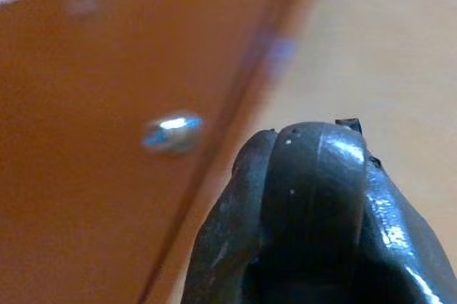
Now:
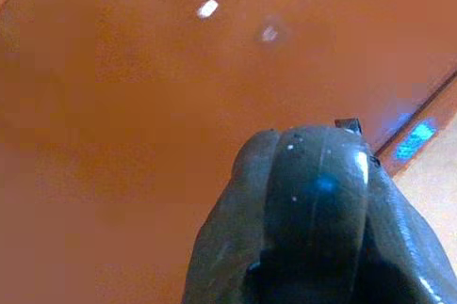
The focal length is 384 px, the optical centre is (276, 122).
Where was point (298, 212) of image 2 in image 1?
on the gripper
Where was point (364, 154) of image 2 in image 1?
on the gripper
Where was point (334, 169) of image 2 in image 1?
on the gripper
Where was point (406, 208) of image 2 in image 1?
on the gripper
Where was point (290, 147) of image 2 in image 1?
on the gripper
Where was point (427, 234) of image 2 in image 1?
on the gripper
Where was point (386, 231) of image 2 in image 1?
on the gripper
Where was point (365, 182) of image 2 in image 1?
on the gripper
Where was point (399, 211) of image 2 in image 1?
on the gripper
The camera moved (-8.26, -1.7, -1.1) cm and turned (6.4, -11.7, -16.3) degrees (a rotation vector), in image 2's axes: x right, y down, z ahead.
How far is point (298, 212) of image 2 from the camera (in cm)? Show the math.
Match in image 1: it moves with the camera, so can't triangulate
Depth by eye ≈ 5.7 cm
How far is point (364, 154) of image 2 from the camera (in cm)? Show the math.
Match in image 1: it moves with the camera, so can't triangulate
Depth by eye ≈ 6.7 cm
